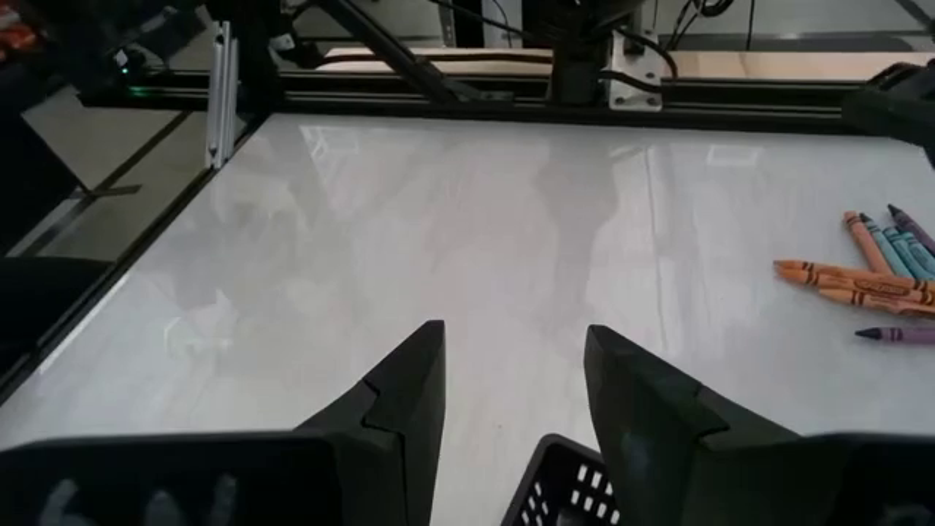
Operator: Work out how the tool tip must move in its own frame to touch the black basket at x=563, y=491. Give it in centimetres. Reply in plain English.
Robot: I'd say 3.7 cm to the right, 13.5 cm down and 8.8 cm forward.
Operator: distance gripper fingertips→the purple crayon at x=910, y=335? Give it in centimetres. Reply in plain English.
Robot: I'd put it at 32.9 cm.
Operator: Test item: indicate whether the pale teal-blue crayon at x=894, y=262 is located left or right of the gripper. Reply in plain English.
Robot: Right.
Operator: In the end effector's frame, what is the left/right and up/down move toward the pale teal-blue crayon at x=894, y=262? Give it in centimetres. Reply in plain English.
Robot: In the gripper's own frame, pointing the fingers straight at the pale teal-blue crayon at x=894, y=262 calls for a shift of 29.0 cm to the right and 5.9 cm down.
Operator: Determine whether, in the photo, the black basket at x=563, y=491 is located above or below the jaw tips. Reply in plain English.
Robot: In the photo, the black basket at x=563, y=491 is below the jaw tips.
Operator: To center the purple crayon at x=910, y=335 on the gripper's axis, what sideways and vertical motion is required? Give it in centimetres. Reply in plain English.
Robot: The sideways and vertical offset from the gripper's axis to the purple crayon at x=910, y=335 is 26.8 cm to the right and 9.0 cm down.
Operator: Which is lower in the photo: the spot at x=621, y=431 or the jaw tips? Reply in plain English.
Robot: The spot at x=621, y=431 is lower in the photo.
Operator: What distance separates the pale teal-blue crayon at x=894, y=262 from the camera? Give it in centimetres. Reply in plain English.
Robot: Looks like 33.2 cm.
